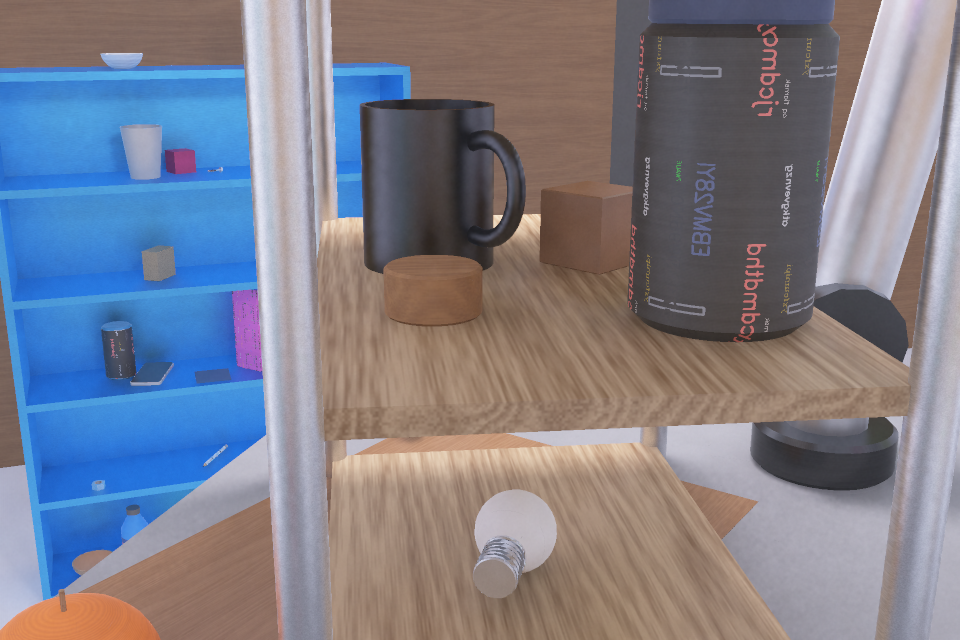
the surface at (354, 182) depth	2497 millimeters.
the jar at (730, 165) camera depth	430 millimeters.
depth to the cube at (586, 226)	572 millimeters.
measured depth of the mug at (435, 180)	551 millimeters.
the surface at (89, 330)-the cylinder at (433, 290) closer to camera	The cylinder at (433, 290).
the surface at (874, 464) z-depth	752 millimeters.
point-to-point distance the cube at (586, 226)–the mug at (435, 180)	88 millimeters.
